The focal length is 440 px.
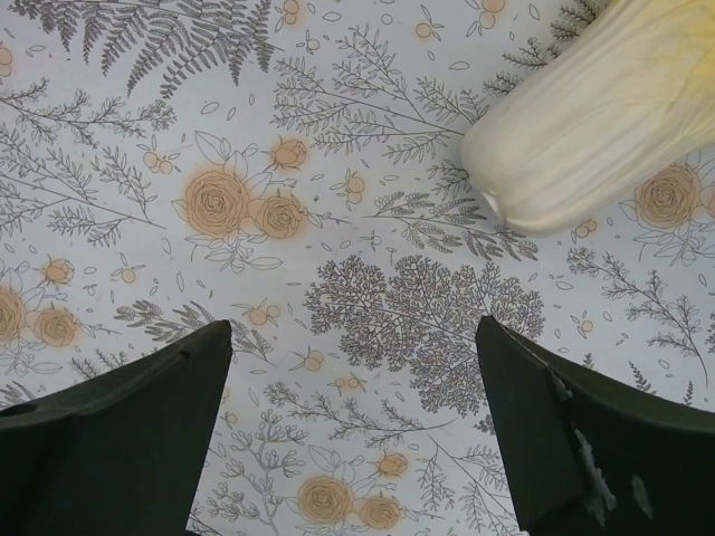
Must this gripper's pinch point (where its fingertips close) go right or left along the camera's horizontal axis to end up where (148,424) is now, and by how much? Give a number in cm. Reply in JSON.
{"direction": "left", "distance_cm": 4.2}

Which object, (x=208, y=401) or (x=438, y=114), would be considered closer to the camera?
(x=208, y=401)

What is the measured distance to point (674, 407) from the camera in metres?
0.077

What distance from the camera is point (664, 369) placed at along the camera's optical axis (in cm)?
28.8

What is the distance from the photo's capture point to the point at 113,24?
25.8cm

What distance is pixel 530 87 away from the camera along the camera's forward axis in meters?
0.203

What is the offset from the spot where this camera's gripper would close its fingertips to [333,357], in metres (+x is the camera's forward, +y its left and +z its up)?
(0.143, 0.015, -0.037)

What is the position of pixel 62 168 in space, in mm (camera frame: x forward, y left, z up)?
(275, 187, 66)

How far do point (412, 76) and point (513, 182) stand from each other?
100mm

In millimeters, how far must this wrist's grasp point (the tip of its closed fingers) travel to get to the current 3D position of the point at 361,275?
134

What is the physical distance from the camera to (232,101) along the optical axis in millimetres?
264

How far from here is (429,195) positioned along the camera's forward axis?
10.69 inches

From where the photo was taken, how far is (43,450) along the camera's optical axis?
0.061 metres

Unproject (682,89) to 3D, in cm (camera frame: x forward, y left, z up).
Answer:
(18.3, -13.6, 7.7)

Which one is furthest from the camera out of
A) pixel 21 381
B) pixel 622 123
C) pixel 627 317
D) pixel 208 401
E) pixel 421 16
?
pixel 21 381

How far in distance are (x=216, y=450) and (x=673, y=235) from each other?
33.4 centimetres

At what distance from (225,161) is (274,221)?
4.8cm

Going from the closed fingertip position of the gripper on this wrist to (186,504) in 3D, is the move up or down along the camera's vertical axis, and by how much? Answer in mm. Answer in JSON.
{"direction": "down", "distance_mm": 40}

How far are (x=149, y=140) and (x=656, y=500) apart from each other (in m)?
0.293

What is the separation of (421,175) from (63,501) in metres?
0.239

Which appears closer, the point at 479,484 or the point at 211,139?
the point at 211,139

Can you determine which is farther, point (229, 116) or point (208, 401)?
point (229, 116)

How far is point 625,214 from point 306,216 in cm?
19.8

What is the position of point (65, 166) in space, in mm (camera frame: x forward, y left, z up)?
(274, 185, 67)

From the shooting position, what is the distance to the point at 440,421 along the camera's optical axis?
29.9 centimetres

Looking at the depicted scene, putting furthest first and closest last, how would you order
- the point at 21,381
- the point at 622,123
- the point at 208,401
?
1. the point at 21,381
2. the point at 622,123
3. the point at 208,401

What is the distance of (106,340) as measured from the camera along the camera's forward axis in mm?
295
